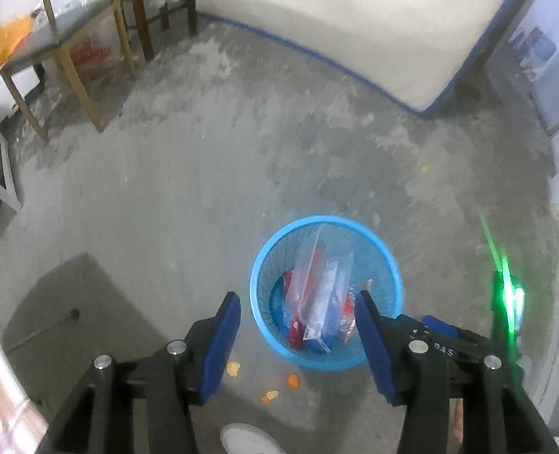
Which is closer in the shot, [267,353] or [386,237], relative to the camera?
[267,353]

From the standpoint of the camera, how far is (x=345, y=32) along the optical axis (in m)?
0.83

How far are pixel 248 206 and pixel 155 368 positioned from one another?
2.080 ft

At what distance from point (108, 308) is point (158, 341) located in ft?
0.55

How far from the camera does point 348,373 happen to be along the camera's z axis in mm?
549

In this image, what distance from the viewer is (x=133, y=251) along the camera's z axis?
621 mm

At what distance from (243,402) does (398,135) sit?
0.97 metres

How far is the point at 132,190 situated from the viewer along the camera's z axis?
2.250 feet

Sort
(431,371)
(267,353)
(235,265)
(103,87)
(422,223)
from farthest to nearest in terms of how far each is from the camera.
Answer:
1. (103,87)
2. (422,223)
3. (235,265)
4. (267,353)
5. (431,371)

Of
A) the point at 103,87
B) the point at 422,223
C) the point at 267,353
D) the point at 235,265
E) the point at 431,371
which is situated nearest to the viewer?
the point at 431,371

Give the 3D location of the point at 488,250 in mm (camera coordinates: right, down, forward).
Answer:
(728, 78, 711)

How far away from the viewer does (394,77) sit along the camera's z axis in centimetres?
86.8

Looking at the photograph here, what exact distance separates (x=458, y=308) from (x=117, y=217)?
1027 millimetres

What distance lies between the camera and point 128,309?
1.854 feet

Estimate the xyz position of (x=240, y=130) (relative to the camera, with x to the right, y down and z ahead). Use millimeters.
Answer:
(-127, -306, 793)

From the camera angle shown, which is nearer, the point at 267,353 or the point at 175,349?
the point at 175,349

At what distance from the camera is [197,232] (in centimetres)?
65.6

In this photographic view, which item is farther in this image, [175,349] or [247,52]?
[247,52]

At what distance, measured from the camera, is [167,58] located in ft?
3.08

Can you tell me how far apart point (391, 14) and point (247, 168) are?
77.7 cm

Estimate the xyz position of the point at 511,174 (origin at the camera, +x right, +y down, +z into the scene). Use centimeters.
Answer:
(111.2, -26.5, 89.0)

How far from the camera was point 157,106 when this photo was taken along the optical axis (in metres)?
0.82

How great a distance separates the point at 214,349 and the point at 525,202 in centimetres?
140.9
